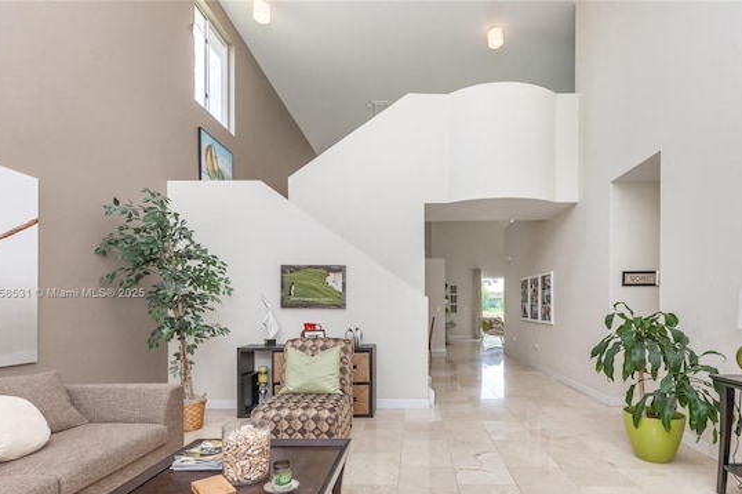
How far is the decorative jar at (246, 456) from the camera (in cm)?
201.8
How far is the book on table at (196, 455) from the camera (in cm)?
227.0
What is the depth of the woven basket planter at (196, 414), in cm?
431.6
